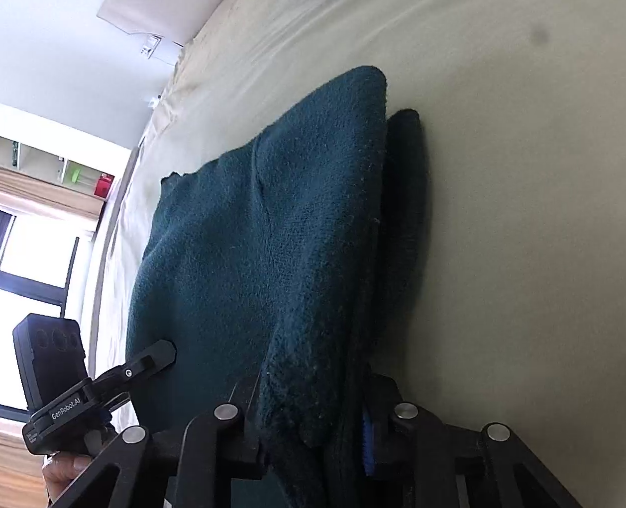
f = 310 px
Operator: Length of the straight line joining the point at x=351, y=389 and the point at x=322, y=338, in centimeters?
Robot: 1.9 centimeters.
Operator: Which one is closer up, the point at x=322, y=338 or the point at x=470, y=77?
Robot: The point at x=322, y=338.
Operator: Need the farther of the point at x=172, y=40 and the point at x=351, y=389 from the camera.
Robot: The point at x=172, y=40.
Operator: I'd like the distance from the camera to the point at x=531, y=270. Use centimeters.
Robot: 7.7 centimeters.
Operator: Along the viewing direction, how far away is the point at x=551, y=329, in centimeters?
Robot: 6.8 centimeters.
